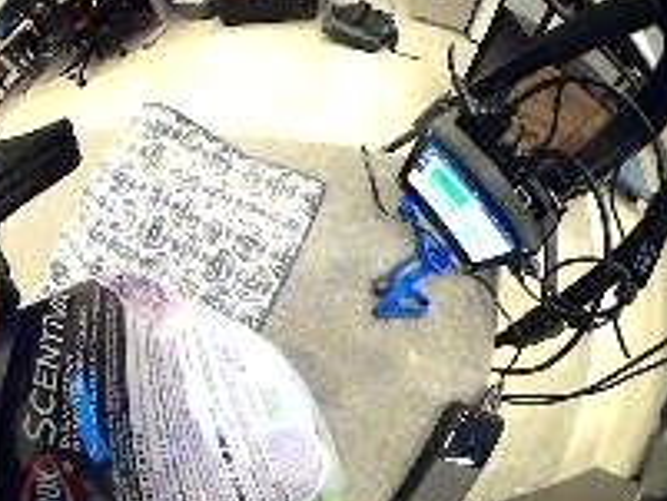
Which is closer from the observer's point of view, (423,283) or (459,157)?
(459,157)

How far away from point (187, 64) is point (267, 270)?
1460 mm

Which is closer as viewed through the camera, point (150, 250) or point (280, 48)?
point (150, 250)

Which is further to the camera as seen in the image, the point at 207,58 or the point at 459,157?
the point at 207,58

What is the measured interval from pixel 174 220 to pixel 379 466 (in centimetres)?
34.6

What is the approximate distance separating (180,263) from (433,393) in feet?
0.982

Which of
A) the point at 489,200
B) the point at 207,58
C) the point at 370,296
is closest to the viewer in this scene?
the point at 489,200

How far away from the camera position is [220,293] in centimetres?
23.4

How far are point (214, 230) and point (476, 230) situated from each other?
0.260 meters

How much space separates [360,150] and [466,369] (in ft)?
0.897

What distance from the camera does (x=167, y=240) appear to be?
9.20 inches

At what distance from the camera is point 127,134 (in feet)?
0.701

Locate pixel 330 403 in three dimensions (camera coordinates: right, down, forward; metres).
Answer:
(0.002, 0.150, 0.224)

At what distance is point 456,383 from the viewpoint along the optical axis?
23.6 centimetres

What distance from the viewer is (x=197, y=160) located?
248mm

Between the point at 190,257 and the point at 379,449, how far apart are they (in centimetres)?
28.5

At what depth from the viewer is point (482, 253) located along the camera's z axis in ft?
0.747

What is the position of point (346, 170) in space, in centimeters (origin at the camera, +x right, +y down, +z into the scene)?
(1.7, -9.2, 28.7)

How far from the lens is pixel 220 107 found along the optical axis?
3.059 ft

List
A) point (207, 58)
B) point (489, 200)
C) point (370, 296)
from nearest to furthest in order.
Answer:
1. point (489, 200)
2. point (370, 296)
3. point (207, 58)

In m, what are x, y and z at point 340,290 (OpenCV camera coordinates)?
(0.007, 0.040, 0.253)

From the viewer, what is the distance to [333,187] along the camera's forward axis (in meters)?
0.280

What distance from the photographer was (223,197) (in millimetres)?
259
